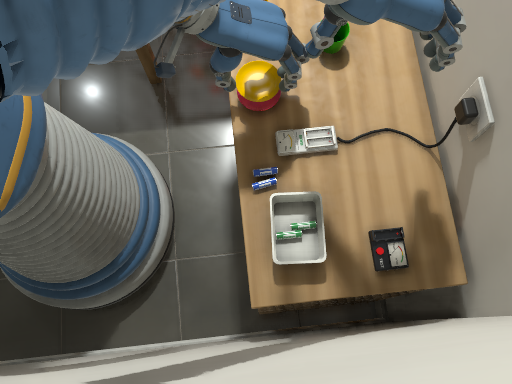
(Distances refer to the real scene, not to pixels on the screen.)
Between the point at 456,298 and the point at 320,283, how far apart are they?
1.012 ft

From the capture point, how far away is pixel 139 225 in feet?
4.911

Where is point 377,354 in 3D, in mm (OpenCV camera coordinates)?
(82, 109, 331)

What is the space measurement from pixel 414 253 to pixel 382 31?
19.15 inches

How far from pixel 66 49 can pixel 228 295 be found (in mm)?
1523

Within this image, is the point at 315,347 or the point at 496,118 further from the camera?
the point at 496,118

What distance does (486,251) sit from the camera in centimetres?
86.2

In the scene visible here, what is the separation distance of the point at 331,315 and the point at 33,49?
1.576 meters

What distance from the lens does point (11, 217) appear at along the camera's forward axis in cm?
101.0

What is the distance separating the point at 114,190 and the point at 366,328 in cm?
74.4

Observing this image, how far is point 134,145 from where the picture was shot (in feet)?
6.038

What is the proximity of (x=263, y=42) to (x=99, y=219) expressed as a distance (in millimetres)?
704

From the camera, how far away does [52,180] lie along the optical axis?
3.475 ft

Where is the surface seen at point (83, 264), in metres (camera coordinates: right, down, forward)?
(-0.483, 0.203, 1.374)

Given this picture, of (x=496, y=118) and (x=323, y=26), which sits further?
(x=496, y=118)

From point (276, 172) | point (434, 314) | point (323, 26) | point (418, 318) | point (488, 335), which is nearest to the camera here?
point (488, 335)

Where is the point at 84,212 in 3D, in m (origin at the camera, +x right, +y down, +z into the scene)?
(-0.423, 0.051, 1.210)

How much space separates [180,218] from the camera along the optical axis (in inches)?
69.41

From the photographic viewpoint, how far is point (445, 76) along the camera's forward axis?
0.951 meters

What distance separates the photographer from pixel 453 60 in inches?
28.43

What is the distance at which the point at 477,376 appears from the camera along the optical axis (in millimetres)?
180

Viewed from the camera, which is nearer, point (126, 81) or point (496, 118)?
point (496, 118)

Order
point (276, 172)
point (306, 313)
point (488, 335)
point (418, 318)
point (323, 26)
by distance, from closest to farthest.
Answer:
point (488, 335) < point (323, 26) < point (276, 172) < point (418, 318) < point (306, 313)
